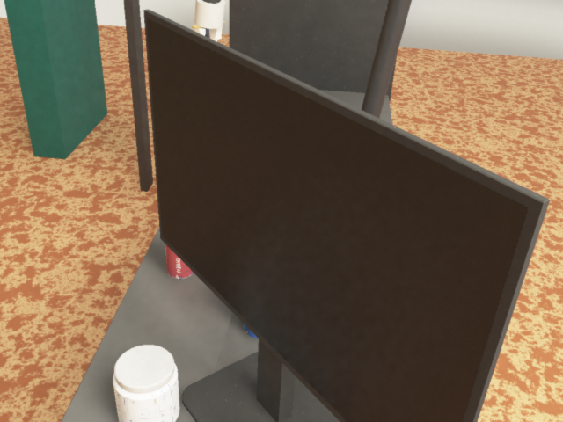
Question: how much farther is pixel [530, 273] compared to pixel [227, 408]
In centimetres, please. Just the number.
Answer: 151.7

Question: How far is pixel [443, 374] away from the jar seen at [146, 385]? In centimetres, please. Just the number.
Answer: 42.4

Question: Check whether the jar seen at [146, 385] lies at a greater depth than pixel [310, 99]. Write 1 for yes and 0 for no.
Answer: 1

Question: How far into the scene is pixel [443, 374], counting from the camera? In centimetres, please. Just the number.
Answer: 51.6

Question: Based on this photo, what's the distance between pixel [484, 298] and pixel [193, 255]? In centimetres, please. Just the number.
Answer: 52.2

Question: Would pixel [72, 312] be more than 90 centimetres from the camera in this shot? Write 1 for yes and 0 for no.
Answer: 1

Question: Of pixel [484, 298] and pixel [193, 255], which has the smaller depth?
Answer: pixel [484, 298]

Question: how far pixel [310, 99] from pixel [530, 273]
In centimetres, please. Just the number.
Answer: 210.3

